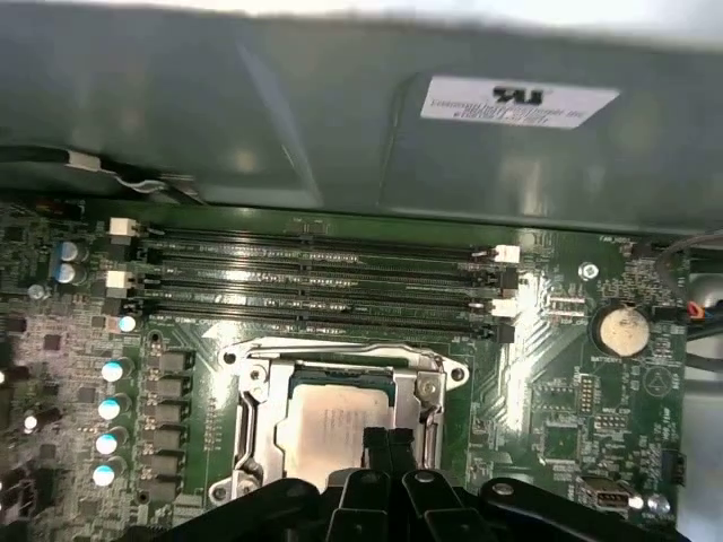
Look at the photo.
how far away is the case wall at <282, 125> from the camera in this shot
No need to be exact. Reply in plain English.
Looks like 10 cm.
What's the straight distance from the case wall at <282, 125> over to the cpu cover at <268, 425>? No need to be exact. Reply in plain English.
It comes to 12 cm.
depth of point <494, 390>
No need to be exact. Reply in plain English.
Point <494, 390> sits about 19 cm away.
